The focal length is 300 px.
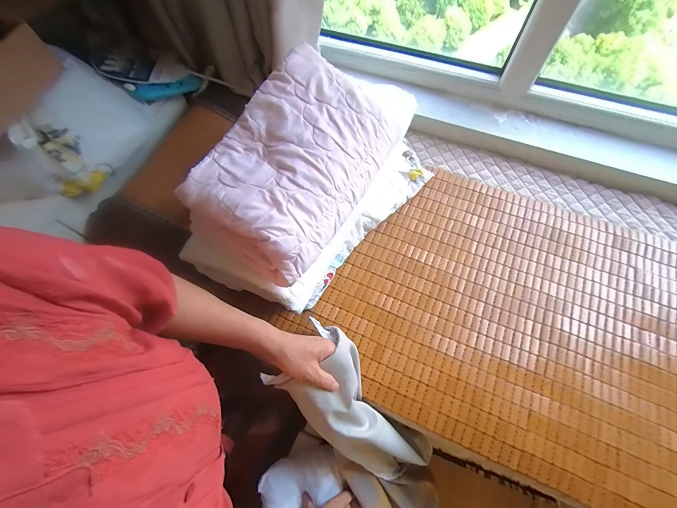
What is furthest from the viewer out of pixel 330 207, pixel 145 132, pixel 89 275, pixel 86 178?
pixel 145 132

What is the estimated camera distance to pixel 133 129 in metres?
0.687

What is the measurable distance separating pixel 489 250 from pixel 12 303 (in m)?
0.728

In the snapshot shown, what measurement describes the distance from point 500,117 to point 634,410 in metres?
0.685

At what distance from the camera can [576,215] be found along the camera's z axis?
70.6 centimetres

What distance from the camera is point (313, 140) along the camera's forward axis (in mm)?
486

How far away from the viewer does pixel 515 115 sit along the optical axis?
0.777m

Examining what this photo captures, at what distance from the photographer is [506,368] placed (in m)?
0.566

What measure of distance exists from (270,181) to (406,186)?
0.378 meters

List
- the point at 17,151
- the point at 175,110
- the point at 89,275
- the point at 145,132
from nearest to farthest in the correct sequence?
1. the point at 89,275
2. the point at 17,151
3. the point at 145,132
4. the point at 175,110

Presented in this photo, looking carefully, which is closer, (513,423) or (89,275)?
(89,275)

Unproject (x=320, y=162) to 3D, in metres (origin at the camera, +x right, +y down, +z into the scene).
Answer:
(-0.029, -0.145, 0.479)

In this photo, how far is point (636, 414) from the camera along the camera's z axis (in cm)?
52.9

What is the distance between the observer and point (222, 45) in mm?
870

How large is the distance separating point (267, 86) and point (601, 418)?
0.799m

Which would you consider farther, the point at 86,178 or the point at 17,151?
the point at 86,178

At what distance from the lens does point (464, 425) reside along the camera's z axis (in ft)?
1.738

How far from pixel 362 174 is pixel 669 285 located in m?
0.694

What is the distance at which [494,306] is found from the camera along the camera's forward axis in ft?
2.048

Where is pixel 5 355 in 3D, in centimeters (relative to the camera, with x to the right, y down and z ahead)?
(-19.1, 5.8, 17.4)

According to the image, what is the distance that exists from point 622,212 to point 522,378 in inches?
18.97

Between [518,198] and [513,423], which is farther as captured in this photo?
[518,198]

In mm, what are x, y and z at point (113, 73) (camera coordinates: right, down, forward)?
(-515, -414, 693)
